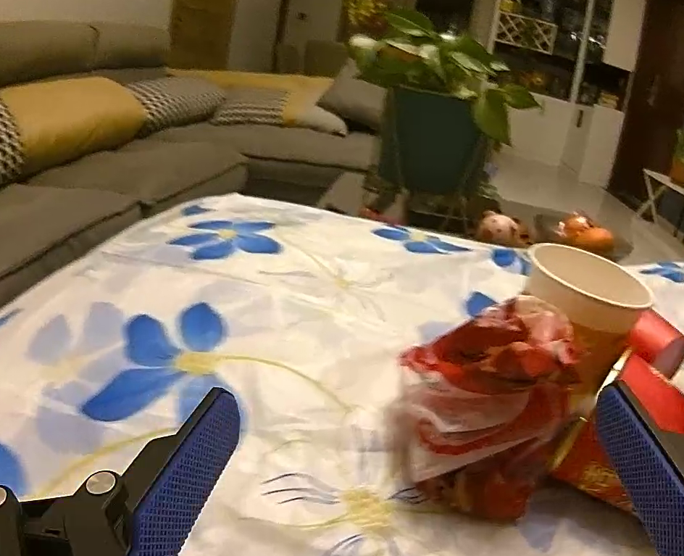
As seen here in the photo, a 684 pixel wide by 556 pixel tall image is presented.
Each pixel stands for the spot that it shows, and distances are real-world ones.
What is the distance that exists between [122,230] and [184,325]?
0.787 m

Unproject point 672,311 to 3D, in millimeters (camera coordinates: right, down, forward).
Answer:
(307, 34, 329)

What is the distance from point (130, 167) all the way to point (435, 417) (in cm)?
130.4

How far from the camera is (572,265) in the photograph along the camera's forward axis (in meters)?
0.219

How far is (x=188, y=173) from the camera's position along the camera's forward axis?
4.091 feet

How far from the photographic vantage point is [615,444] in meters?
0.086

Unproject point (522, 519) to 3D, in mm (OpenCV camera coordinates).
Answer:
(73, 106, 158)

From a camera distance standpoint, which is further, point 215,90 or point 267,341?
point 215,90

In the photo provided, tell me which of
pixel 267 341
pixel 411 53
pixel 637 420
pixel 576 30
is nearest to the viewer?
pixel 637 420

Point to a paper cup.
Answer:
(590, 293)

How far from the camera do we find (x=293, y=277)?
0.303 meters

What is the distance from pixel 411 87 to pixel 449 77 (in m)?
0.056

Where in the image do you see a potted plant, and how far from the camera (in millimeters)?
(439, 104), 566 millimeters

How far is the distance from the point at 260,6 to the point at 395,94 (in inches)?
144.90

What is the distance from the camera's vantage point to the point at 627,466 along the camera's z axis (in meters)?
0.079

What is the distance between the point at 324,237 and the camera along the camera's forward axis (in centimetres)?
38.4

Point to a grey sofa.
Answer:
[91, 180]

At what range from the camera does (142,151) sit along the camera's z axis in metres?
1.380

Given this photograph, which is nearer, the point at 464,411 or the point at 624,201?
the point at 464,411

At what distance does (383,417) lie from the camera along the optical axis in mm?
204

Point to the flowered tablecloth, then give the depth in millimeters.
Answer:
(205, 314), 245 millimeters
